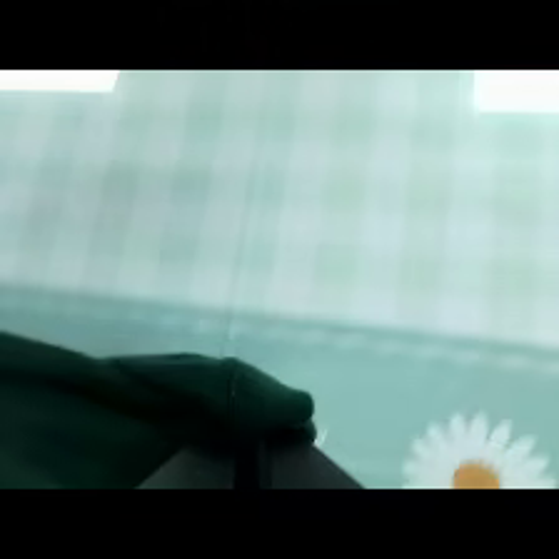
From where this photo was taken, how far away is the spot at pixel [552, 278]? Approx. 20.3 inches.
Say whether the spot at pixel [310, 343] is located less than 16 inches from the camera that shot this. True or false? False.
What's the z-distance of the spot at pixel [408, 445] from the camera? Approx. 19.5 inches.
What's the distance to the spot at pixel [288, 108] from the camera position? Approx. 23.8 inches.
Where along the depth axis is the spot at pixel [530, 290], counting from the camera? Approx. 20.4 inches.
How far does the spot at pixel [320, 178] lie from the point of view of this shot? Approx. 22.8 inches.
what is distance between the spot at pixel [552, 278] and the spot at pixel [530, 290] Approx. 0.9 inches.
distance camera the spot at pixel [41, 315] Approx. 23.0 inches.
